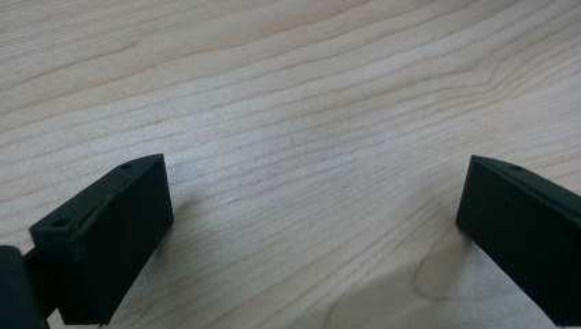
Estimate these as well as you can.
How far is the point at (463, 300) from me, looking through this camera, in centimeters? About 10.0 centimeters.
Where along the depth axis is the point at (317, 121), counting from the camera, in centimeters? About 12.9 centimeters.
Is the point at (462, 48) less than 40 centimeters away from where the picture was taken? Yep.
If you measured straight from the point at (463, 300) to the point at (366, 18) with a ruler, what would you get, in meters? About 0.138 meters.
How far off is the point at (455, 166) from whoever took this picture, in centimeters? About 12.1 centimeters.
